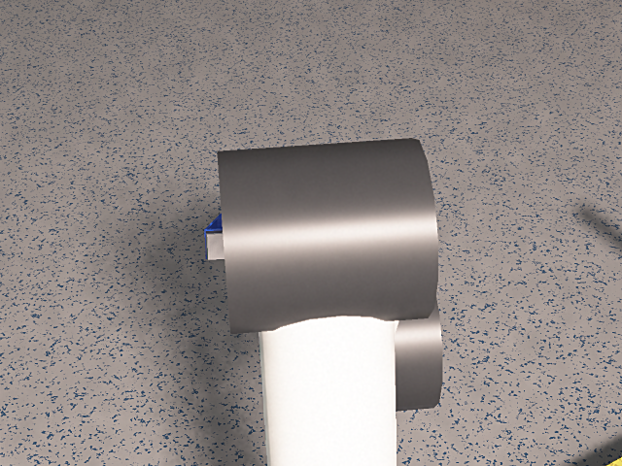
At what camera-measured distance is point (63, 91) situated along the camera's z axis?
142.0 cm

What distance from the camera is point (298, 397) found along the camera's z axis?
42.8cm

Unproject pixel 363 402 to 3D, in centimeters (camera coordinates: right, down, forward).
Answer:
(2.1, 6.7, 43.0)

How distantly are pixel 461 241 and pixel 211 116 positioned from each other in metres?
0.40

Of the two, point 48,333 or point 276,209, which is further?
point 48,333

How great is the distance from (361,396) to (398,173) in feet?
0.30

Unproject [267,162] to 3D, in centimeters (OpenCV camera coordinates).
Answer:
(-1.6, -2.6, 40.6)

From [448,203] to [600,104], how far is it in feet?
1.03

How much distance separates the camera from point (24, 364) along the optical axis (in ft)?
3.13

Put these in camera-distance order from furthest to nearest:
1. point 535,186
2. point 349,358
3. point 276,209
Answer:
point 535,186 → point 349,358 → point 276,209

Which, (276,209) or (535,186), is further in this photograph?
(535,186)

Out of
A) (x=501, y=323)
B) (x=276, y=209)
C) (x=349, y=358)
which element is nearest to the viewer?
(x=276, y=209)

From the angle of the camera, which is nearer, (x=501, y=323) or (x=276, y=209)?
(x=276, y=209)

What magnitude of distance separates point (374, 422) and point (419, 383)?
5.5 centimetres

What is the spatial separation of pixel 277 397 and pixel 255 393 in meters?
0.49

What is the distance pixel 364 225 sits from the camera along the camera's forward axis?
0.39 m

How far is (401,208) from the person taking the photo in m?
0.40

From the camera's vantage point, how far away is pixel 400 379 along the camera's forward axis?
484mm

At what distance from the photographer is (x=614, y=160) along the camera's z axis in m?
1.24

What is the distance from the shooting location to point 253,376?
3.066ft

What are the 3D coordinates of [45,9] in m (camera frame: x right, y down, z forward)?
(-0.408, -0.344, 1.668)

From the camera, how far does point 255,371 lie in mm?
940
